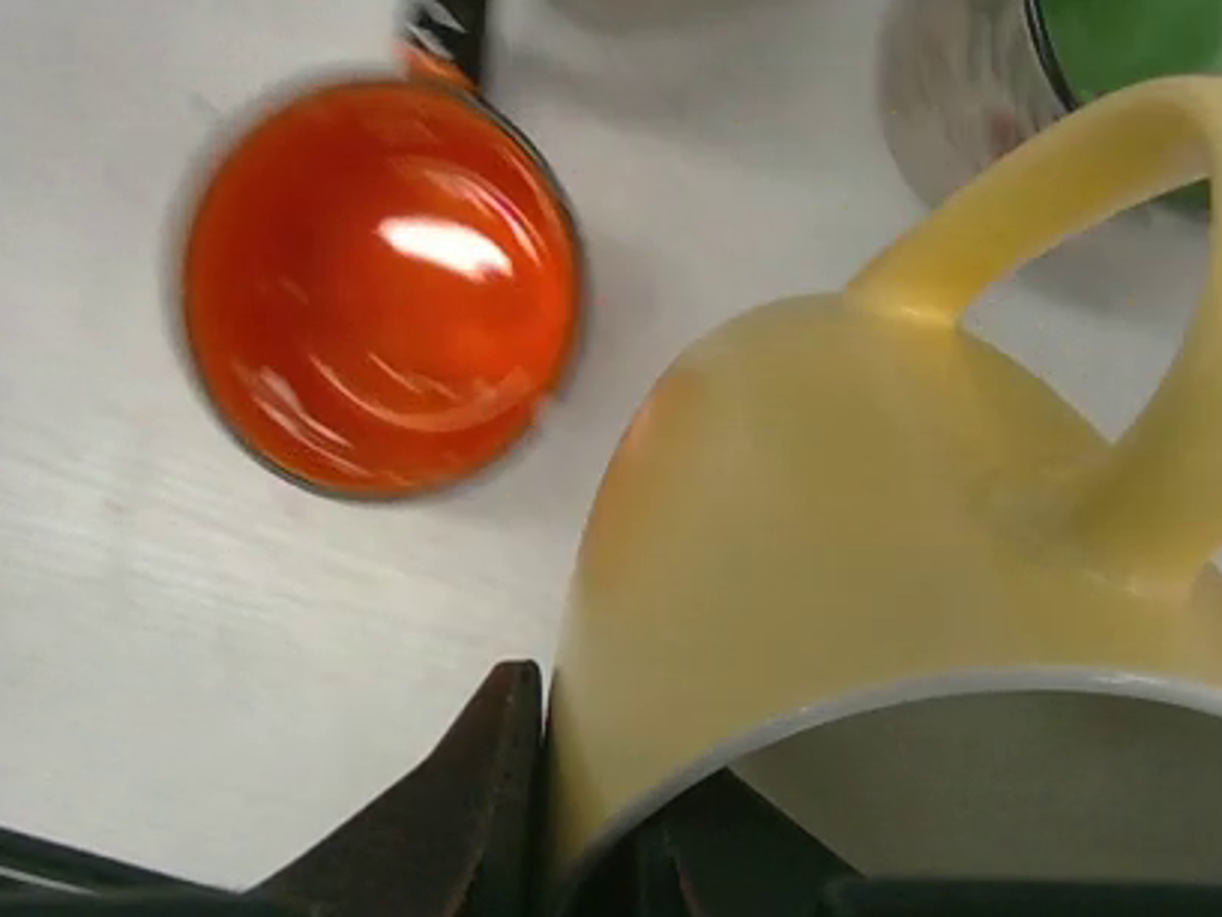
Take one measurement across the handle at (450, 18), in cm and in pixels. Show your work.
True size ≈ 1.7 cm
Opposite edges: (407, 15), (487, 22)
Apparent size = sqrt((487 - 407)^2 + (22 - 15)^2) = 80 px
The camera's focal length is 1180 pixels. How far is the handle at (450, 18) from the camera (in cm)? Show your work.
Distance from the camera = focal length * true size / apparent size = 1180 * 1.7 / 80 = 25.1 cm
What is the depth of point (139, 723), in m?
0.351
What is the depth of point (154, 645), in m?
0.347
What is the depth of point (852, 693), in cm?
8.6
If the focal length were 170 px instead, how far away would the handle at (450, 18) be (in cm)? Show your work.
Distance from the camera = focal length * true size / apparent size = 170 * 1.7 / 80 = 3.6 cm
